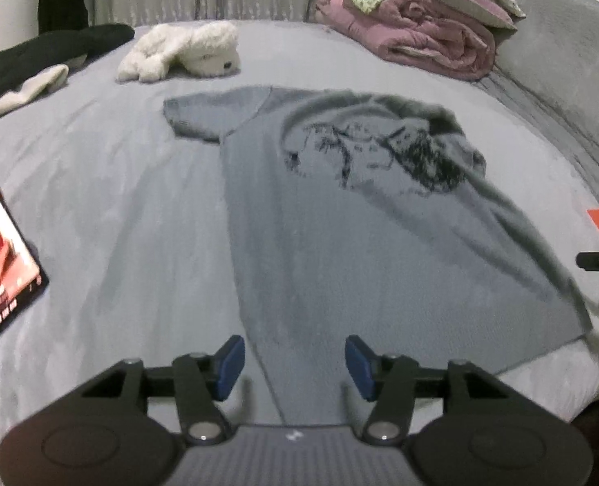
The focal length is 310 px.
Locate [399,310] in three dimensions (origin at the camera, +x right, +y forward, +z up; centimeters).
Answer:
(7.9, 22.6, -5.2)

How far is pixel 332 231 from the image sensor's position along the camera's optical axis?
0.273m

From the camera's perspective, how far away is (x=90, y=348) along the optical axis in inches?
6.54

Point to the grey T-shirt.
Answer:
(338,235)

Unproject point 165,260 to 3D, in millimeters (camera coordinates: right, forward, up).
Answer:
(-106, 226, -12)

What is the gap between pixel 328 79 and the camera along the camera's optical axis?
1.897 feet

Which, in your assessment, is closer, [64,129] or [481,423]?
[481,423]

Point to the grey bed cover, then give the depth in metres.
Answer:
(113, 210), 0.252 metres

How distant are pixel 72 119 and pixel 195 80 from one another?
23.7cm

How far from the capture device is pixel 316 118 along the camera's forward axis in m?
0.422

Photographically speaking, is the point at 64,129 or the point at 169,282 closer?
the point at 169,282

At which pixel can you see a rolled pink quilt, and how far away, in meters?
(427,35), 0.795 meters

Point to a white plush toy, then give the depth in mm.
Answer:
(182, 53), 471 mm

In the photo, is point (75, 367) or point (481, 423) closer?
point (481, 423)

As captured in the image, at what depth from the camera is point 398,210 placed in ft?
1.006

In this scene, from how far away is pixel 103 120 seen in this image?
14.56 inches

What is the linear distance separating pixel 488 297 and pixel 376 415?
247mm

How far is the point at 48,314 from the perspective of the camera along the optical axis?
0.571 feet

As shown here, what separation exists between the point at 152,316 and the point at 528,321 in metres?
0.337

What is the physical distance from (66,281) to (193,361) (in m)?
0.188

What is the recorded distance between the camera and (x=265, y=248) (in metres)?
0.248
